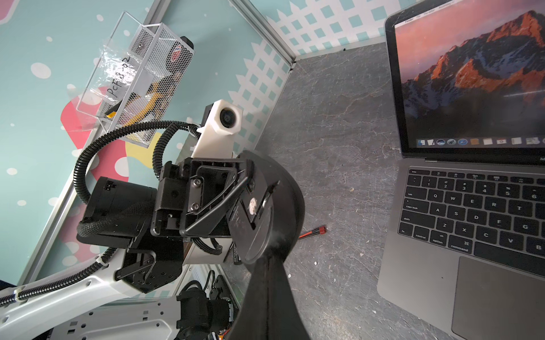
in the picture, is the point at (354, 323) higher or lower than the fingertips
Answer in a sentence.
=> In the picture, the point at (354, 323) appears lower than the fingertips.
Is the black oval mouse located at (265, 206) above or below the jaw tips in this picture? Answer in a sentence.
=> In the picture, the black oval mouse located at (265, 206) is above the jaw tips.
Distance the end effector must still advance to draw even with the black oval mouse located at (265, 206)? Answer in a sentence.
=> Along the gripper's pointing direction, the black oval mouse located at (265, 206) lies ahead of the fingertips by 27 millimetres.
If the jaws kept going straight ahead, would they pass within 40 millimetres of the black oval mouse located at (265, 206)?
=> yes
